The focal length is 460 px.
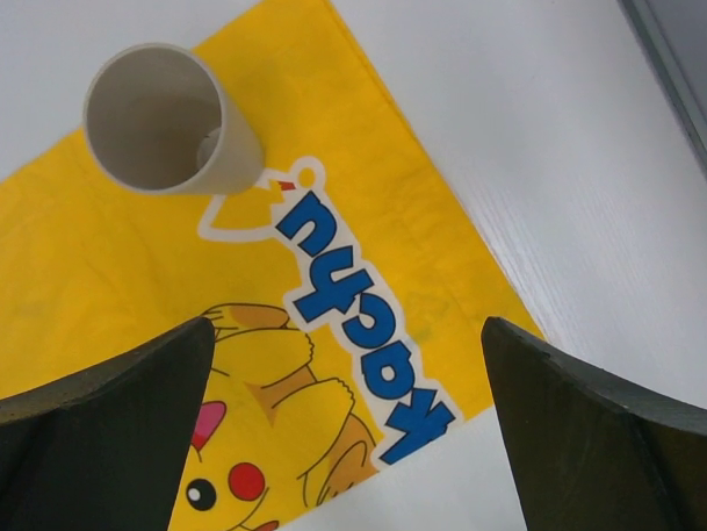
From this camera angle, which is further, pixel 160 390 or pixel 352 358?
pixel 352 358

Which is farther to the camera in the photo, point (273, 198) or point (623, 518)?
point (273, 198)

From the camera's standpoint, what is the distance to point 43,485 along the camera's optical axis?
6.9 centimetres

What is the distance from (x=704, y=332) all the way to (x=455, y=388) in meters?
0.206

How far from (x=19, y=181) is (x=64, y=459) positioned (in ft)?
1.410

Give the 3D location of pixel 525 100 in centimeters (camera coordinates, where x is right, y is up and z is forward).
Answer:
(14.0, 13.5, 36.7)

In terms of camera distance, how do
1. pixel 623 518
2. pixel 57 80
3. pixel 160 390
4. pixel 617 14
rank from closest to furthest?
pixel 623 518 < pixel 160 390 < pixel 617 14 < pixel 57 80

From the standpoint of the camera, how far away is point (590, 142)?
36.4cm

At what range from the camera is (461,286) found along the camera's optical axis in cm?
37.6

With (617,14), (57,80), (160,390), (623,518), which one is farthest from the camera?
(57,80)

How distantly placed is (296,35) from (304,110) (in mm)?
64

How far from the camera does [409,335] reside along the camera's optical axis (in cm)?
38.1

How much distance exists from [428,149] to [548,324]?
17.5cm

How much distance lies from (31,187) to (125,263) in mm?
111

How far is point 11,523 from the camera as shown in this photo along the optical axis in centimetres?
6.5

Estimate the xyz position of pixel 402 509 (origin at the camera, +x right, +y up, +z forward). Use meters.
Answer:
(0.042, -0.210, 0.389)

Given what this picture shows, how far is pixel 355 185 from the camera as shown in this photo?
37.9 cm

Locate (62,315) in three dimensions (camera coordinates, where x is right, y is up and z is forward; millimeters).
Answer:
(-261, -45, 406)

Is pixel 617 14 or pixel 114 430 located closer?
pixel 114 430

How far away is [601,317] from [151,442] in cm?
36.3

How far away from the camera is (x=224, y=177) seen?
0.306 meters

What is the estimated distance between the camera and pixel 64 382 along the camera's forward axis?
0.298 ft

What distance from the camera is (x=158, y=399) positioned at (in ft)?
0.355
